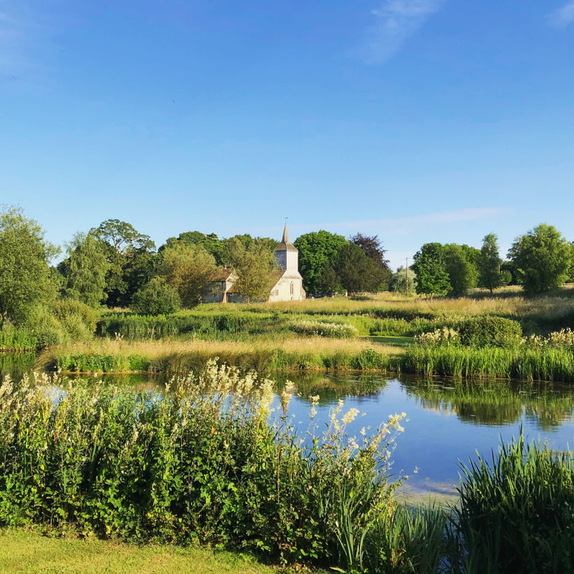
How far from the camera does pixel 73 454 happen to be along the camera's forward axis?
5303mm

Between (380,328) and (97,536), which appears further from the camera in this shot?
(380,328)

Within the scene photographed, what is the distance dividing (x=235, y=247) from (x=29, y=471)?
51.8 m

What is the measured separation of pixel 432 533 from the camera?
478 centimetres

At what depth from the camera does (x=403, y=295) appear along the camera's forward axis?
192ft

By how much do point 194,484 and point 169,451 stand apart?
0.42m

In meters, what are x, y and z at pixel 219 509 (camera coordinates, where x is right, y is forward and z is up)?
(-0.60, 5.01, -1.99)

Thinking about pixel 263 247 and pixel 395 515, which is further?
pixel 263 247

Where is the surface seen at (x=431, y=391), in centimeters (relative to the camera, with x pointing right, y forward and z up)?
(401, 1567, -292)

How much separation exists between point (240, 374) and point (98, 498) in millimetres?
11513

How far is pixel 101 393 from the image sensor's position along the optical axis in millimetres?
7082

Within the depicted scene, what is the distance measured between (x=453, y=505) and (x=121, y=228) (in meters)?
70.1

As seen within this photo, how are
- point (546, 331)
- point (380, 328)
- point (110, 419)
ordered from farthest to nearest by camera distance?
point (380, 328) > point (546, 331) > point (110, 419)

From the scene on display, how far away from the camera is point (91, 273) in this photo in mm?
51982

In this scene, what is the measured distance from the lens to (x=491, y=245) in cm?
5286

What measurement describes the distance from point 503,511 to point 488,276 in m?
51.7

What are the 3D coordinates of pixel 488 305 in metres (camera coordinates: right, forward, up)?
(11.95, 33.24, -1.07)

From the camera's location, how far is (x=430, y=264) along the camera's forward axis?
65.6m

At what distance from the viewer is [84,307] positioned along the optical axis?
33.3 meters

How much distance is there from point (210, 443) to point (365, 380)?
12754mm

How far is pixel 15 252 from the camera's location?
2901cm

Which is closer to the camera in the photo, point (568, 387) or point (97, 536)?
point (97, 536)

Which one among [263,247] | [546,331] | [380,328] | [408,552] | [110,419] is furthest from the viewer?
[263,247]
